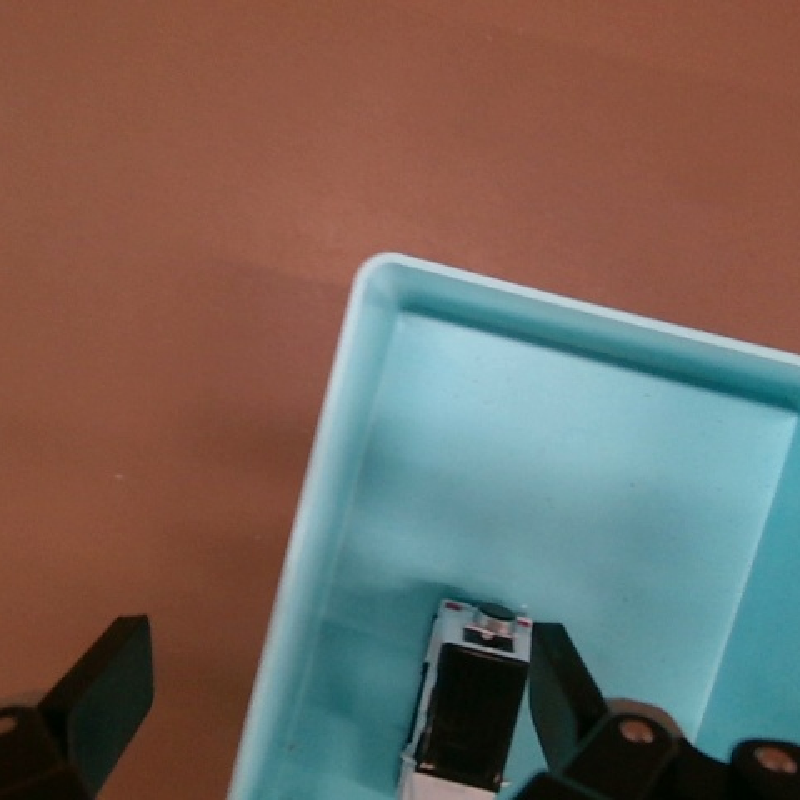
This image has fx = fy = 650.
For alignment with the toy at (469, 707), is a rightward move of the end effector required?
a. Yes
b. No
a.
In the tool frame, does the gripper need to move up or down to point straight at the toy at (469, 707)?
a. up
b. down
b.
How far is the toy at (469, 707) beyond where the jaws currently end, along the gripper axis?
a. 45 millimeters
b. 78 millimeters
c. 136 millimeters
c.
